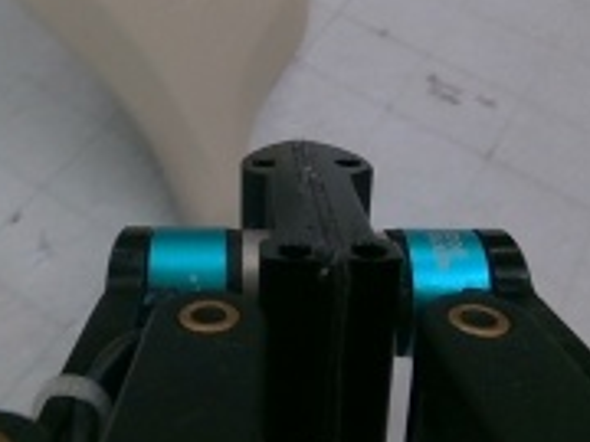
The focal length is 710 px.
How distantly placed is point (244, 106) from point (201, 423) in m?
0.102

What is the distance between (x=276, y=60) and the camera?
6.18 inches

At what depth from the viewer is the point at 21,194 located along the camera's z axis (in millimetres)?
138

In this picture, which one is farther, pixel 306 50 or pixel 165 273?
pixel 306 50

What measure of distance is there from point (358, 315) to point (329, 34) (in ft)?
0.356

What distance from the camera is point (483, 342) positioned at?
0.214 ft

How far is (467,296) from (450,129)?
0.089 meters

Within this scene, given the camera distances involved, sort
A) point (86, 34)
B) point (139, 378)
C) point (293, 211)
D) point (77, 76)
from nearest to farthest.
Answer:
1. point (139, 378)
2. point (293, 211)
3. point (86, 34)
4. point (77, 76)

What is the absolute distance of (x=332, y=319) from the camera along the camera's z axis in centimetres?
7.3

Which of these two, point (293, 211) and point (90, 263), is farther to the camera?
point (90, 263)

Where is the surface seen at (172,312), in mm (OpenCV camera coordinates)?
(-11, 8, 65)

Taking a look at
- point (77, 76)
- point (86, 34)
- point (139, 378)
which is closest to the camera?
point (139, 378)

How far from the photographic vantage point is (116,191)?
0.459 ft

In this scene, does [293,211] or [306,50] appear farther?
[306,50]

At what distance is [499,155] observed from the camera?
153 millimetres

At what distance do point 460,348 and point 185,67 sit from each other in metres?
0.092

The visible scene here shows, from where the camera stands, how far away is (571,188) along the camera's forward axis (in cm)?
15.0

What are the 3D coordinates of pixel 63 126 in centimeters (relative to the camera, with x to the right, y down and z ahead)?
(-4.9, -2.0, 14.7)

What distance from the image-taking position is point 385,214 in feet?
0.469

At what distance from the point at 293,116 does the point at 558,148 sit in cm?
5.7

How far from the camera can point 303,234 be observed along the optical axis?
7.6cm

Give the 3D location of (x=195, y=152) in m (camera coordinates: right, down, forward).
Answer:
(-0.019, -0.013, 0.133)
